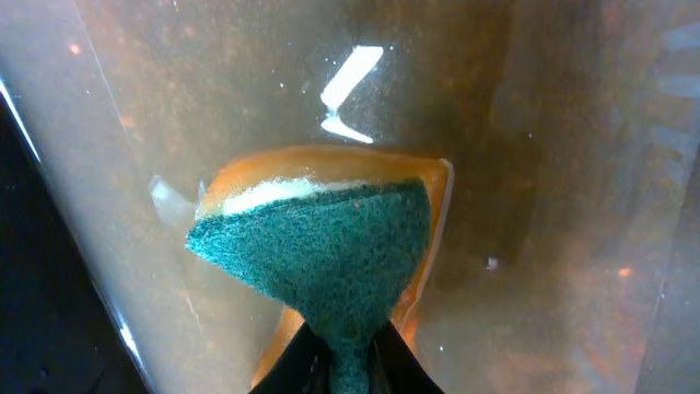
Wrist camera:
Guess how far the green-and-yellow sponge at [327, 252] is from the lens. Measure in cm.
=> 7.7 centimeters.
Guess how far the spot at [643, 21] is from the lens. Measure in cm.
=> 6.4 centimeters.
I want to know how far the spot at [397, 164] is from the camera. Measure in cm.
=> 8.2 centimeters.
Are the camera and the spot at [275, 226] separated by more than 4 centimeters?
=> Yes.
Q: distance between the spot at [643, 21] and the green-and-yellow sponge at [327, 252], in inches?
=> 2.9 inches.
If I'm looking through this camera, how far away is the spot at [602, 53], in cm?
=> 6.7 centimeters.
